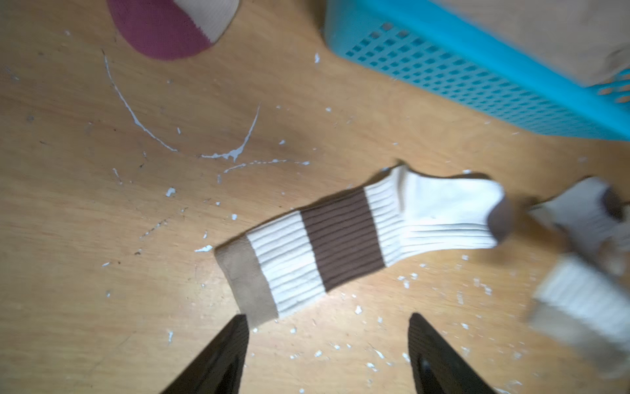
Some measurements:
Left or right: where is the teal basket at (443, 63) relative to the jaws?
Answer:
Right.
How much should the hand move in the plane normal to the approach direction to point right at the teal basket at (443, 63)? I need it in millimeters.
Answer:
Right 76 mm, up 96 mm.
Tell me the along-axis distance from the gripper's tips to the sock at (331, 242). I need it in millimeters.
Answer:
Approx. 97 mm.
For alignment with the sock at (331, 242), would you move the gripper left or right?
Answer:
Right.
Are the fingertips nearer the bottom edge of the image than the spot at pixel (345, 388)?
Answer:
No.
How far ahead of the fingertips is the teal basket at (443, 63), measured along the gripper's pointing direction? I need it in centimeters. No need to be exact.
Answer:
Approx. 9 cm.
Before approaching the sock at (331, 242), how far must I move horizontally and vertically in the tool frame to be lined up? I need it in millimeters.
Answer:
Right 10 mm, down 35 mm.
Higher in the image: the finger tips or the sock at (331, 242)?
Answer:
The sock at (331, 242).
